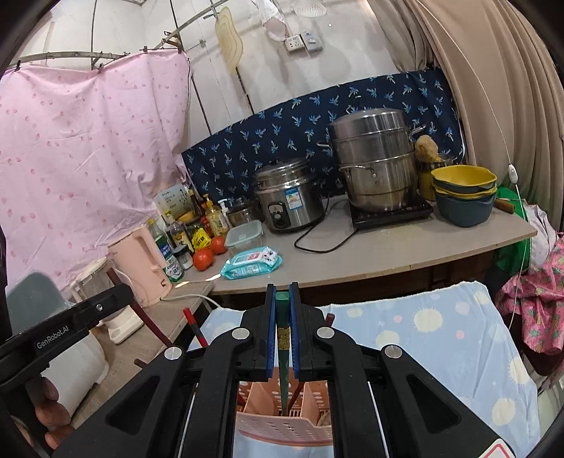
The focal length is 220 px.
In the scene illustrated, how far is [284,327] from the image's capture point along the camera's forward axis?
109 millimetres

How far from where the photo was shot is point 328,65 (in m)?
0.828

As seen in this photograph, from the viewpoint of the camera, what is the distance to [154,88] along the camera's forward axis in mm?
799

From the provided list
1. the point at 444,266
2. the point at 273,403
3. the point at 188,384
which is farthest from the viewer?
the point at 444,266

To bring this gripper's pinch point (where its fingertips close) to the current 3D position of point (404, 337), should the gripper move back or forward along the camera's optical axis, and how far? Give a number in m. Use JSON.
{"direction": "forward", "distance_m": 0.194}

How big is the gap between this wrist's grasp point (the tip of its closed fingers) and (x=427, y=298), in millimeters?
405

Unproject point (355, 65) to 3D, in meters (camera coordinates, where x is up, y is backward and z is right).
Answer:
(0.857, -0.799, 0.362)

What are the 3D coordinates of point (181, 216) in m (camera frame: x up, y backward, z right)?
(0.106, -1.043, -0.528)

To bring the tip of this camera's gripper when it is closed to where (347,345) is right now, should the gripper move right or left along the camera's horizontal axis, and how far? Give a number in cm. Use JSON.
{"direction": "right", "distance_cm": 2.2}

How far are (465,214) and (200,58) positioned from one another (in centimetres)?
148.3

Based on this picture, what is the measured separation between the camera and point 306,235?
31.14 inches

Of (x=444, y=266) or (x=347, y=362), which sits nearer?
(x=347, y=362)

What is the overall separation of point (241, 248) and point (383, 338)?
1.820 feet

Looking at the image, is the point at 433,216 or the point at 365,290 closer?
the point at 365,290

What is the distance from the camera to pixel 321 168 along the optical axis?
1002mm

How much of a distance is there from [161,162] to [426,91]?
4.316ft

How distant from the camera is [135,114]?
2.474 feet

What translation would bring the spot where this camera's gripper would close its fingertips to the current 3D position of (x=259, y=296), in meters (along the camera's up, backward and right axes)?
(-0.138, -0.497, -0.073)

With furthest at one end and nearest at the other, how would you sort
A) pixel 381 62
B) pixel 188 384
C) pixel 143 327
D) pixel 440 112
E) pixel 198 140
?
pixel 198 140 > pixel 381 62 > pixel 440 112 > pixel 143 327 > pixel 188 384

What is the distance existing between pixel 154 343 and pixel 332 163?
3.273 feet

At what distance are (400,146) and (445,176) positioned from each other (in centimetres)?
21.3

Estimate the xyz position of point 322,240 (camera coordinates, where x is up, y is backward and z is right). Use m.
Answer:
(-0.013, -0.714, 0.128)

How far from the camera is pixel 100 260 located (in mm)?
475

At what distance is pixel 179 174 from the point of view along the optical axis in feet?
3.678

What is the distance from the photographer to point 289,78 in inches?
35.56

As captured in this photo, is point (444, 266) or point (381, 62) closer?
point (444, 266)

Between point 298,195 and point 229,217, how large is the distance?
0.422 metres
